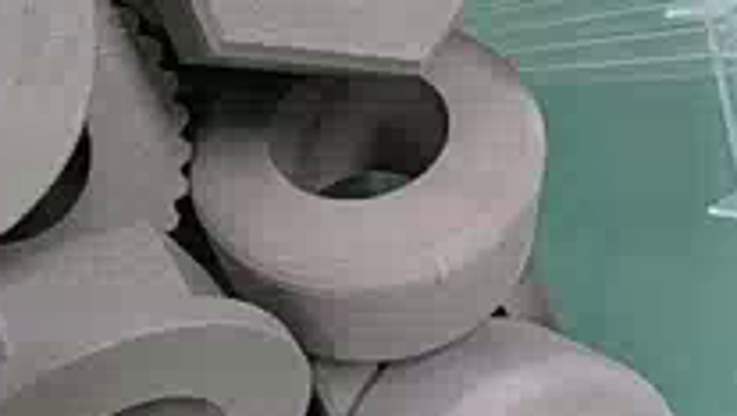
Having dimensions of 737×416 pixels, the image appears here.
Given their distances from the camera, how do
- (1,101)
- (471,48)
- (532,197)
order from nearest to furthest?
1. (1,101)
2. (532,197)
3. (471,48)

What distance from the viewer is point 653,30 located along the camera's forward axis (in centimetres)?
18.5

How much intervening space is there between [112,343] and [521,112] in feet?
0.401

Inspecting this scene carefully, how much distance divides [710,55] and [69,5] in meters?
0.135

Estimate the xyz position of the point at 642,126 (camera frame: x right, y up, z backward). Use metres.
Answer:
(0.065, 0.020, -0.201)

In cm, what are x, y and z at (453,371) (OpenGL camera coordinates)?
(2.3, -4.6, -21.8)

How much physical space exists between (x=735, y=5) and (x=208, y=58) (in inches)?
4.43

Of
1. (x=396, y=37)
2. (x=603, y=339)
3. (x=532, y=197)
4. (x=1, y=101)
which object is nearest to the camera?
(x=1, y=101)

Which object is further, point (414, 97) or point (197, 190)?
point (414, 97)

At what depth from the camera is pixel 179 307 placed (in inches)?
6.49

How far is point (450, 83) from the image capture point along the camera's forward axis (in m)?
0.219

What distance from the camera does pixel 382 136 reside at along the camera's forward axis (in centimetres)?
25.0

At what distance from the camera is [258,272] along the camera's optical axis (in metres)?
0.196

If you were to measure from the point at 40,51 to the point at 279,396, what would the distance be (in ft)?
0.338

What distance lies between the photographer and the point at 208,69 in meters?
0.226

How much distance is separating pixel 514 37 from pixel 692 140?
0.060 metres

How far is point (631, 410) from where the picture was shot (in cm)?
22.2

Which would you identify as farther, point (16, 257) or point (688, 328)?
point (688, 328)

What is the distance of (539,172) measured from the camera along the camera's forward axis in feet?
0.678

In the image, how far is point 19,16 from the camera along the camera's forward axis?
152 millimetres

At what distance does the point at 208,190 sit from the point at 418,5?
73 millimetres

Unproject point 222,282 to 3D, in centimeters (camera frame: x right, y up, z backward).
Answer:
(-4.3, -2.2, -22.3)

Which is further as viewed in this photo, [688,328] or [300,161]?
[300,161]
